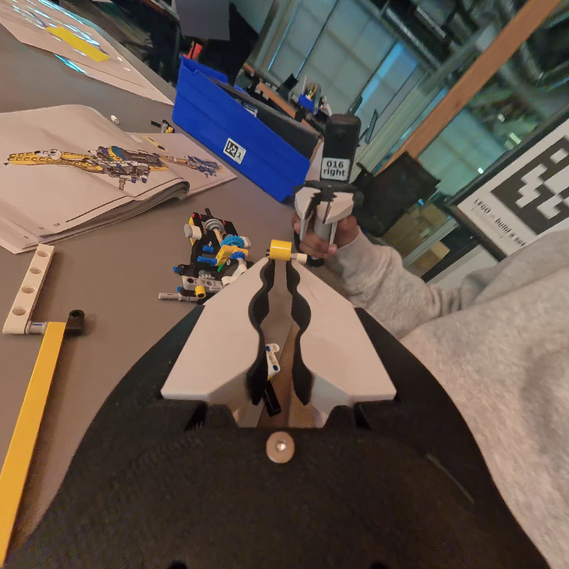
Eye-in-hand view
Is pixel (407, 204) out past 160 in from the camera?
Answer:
Nope.
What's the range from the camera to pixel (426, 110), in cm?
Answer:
446.4
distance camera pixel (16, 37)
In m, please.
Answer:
0.337
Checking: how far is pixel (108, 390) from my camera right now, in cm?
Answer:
14.2
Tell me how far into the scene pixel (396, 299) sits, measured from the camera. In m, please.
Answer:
0.391
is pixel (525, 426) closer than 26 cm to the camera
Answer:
Yep.
